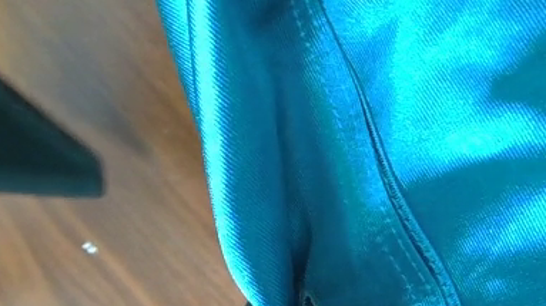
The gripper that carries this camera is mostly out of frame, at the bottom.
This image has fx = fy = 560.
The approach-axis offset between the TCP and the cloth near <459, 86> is 1.1 cm.
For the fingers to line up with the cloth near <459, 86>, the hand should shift 3.5 cm right.
